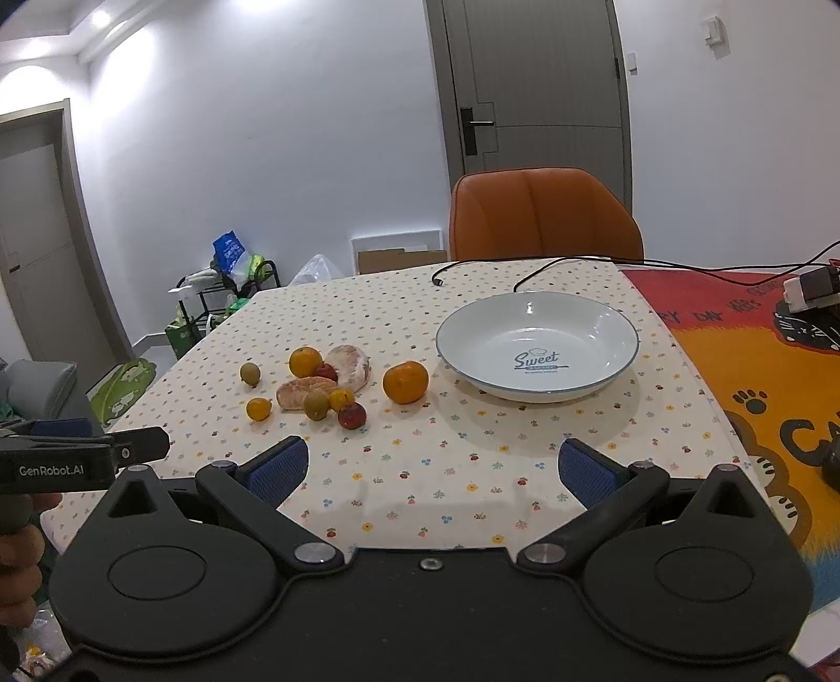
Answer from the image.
the big orange at 407,380 width, estimated (cm): 4.4
camera-to-white plate distance (cm): 42.0
the dark red wrinkled fruit at 351,415 depth value (cm): 34.4
